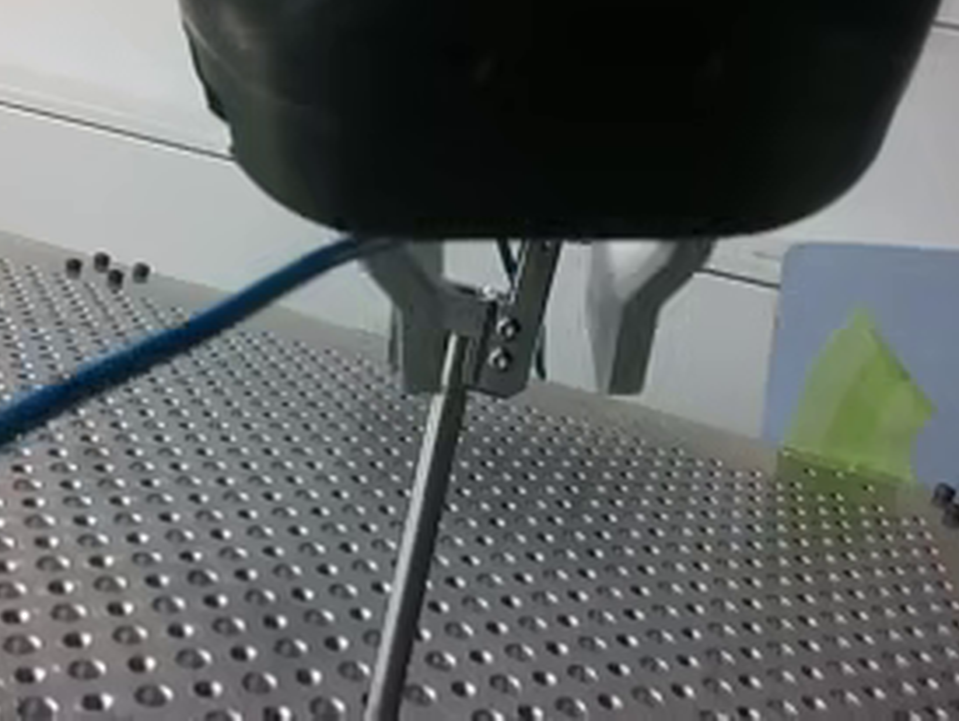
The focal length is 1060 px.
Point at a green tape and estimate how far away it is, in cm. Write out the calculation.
Location: (862, 414)
Endpoints: (809, 375), (929, 415)
Size in the image = sqrt((929 - 809)^2 + (415 - 375)^2) = 126 px
Real size: about 6.9 cm
Distance = focal length * real size / size in the image = 1060 * 6.9 / 126 = 58.0 cm
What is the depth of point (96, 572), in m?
0.325
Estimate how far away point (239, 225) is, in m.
1.181
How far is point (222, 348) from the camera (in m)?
0.572
